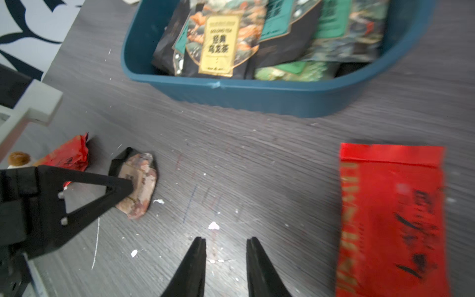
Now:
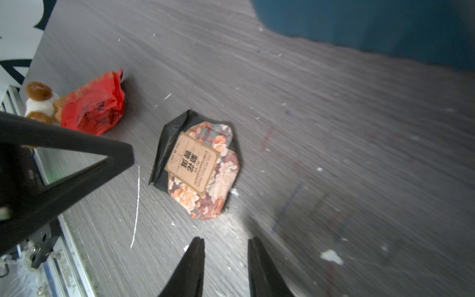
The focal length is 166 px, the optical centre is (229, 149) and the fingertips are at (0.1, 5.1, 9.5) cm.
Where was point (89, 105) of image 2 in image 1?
[60, 162]
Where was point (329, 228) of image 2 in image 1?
[211, 208]
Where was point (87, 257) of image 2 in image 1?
[55, 292]
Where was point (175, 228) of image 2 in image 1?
[124, 241]
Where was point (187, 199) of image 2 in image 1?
[126, 206]
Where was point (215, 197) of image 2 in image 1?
[142, 200]
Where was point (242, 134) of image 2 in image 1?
[164, 162]
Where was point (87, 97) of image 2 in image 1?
[59, 156]
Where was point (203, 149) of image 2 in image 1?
[136, 171]
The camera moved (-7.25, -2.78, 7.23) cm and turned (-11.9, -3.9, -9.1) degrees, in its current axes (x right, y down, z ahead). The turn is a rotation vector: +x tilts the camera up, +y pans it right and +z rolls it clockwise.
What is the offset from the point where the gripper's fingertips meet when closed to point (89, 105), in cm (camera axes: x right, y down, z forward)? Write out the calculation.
Match in image 1: (60, 162)
Lens distortion: small
With the camera's turn undone = (60, 162) rotated by (11.9, 3.9, 9.1) degrees = (81, 103)
Parallax in x = 81 − 89 = -8 px, too small to triangulate
Depth ≈ 18.1 cm
Right of the camera ≈ -15.2 cm
Down from the camera ≈ -4.5 cm
From the fingertips = (right, down, depth) − fingertips = (-15.2, -4.5, 18.1) − (0.1, 5.1, 9.5) = (-15.3, -9.6, 8.6) cm
Would closing now pinch that exact spot? no
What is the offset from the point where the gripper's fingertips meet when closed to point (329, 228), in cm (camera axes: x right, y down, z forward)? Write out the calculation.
Match in image 1: (211, 208)
Lens distortion: small
With the camera's turn undone = (211, 208) rotated by (11.9, 3.9, 9.1) degrees = (217, 169)
Parallax in x = 217 − 329 = -112 px
Pixels from centre = 217 − 229 = -12 px
Depth = (focal length × move right − pixels from centre × move ahead) / parallax = (166 × (-7.25) − (-12) × 7.23) / (-112) = (-1203.5 − (-86.76)) / (-112) = -1116.74 / (-112) = 10.0 cm
Right of the camera ≈ 6.1 cm
Down from the camera ≈ 4.4 cm
From the fingertips = (right, down, depth) − fingertips = (6.1, 4.4, 10.0) − (0.1, 5.1, 9.5) = (6.0, -0.7, 0.5) cm
Would closing now pinch that exact spot? no
